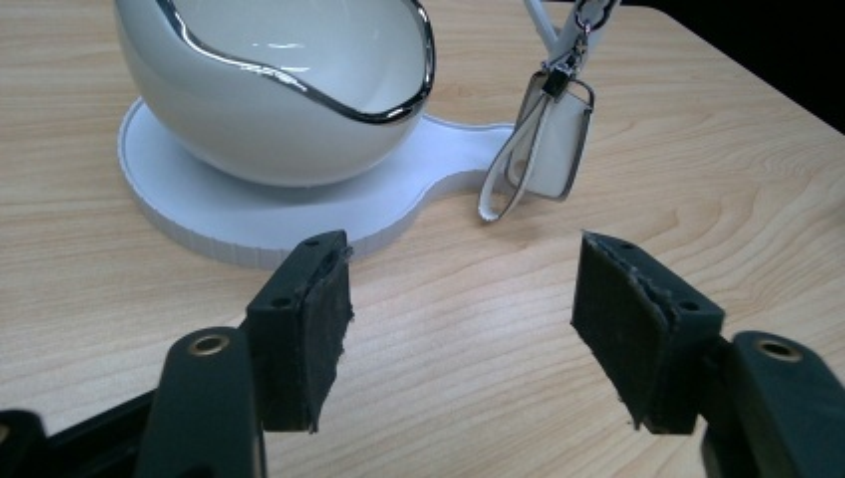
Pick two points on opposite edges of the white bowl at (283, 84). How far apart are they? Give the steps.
Real size ~ 11.9 cm
Opposite edges: (140, 93), (429, 93)
Size in the image = 429 - 140 = 289 px
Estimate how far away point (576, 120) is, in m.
0.231
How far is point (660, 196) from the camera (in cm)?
31.4
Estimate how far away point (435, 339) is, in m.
0.201
